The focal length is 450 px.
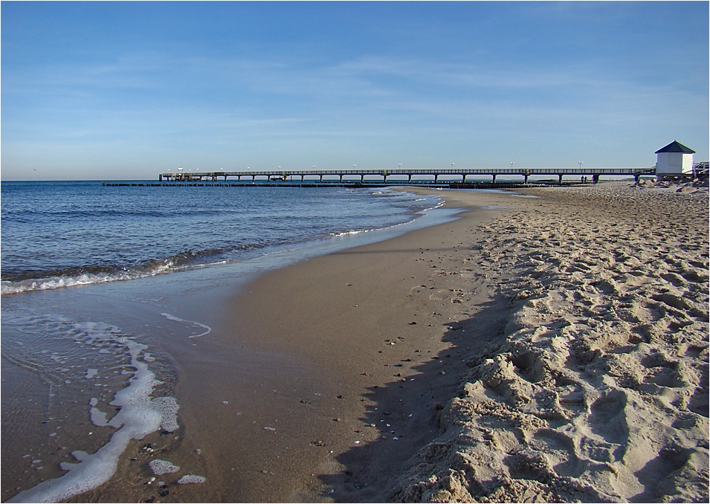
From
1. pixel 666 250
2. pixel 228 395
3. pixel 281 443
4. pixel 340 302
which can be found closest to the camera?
pixel 281 443

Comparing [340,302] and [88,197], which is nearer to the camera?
[340,302]

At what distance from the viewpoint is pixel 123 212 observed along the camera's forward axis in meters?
28.6

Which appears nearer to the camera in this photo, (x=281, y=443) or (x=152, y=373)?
(x=281, y=443)

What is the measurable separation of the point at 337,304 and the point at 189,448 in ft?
11.6

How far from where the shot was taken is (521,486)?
7.39 ft

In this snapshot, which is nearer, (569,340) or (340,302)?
(569,340)

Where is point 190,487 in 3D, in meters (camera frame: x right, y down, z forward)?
(-0.98, 1.41, 2.69)

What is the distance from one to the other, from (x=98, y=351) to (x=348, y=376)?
289cm

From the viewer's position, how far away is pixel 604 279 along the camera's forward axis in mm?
5863

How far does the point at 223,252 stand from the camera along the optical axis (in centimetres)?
1205

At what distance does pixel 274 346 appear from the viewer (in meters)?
4.95

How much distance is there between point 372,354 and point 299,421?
1.36 metres

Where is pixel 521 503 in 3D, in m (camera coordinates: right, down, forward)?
(0.80, 1.21, 2.16)

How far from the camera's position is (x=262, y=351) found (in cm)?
481

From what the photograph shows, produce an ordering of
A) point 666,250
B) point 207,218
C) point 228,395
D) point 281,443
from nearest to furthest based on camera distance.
point 281,443 → point 228,395 → point 666,250 → point 207,218

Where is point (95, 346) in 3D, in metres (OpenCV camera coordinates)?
(-2.95, 1.07, 5.10)

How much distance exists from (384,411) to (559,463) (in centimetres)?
137

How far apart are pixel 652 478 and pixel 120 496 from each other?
2919 mm

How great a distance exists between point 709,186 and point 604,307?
28.5 meters

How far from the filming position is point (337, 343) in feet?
16.1

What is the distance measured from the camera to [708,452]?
7.79 ft

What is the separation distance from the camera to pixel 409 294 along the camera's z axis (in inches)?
264
